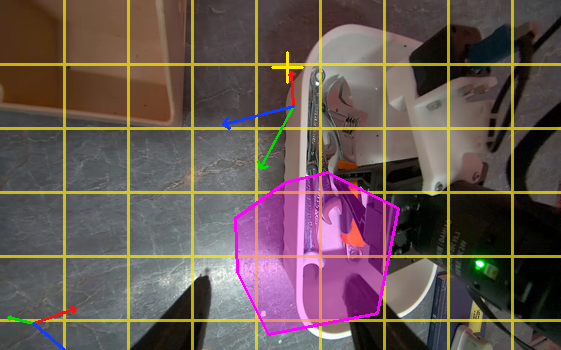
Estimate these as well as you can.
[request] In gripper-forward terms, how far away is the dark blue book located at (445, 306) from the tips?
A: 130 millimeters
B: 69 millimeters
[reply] A
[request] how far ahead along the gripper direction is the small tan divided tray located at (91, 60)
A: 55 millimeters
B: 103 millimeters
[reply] B
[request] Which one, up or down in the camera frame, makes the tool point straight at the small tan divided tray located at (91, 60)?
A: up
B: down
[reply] A
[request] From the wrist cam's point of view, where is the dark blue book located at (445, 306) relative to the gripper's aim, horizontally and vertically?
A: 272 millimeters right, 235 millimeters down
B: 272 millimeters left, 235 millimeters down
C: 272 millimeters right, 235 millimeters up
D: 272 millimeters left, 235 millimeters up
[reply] A
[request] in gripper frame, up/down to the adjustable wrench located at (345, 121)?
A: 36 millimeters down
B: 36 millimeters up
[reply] B
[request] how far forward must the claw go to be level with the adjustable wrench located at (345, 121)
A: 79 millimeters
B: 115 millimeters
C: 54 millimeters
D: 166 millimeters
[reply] D
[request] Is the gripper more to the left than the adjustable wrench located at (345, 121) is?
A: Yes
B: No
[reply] A
